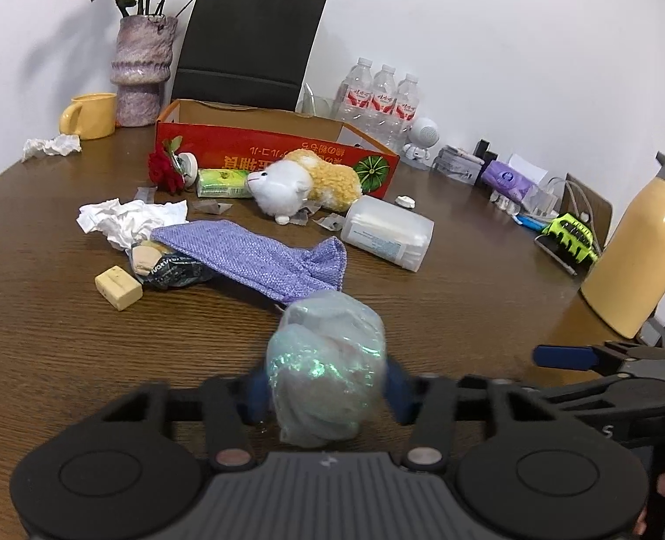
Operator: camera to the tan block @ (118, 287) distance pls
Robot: I'd say 18 cm.
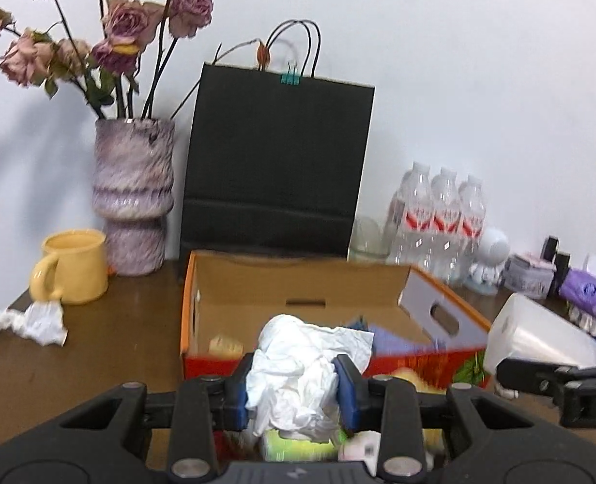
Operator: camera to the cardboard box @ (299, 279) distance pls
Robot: I'd say 50 cm.
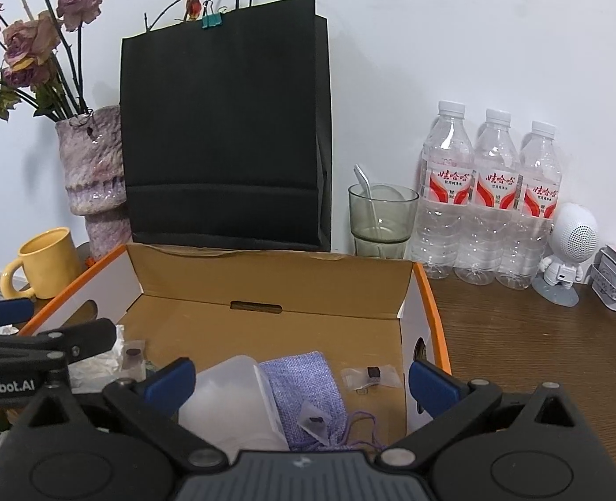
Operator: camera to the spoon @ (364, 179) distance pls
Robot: I'd say 43 cm.
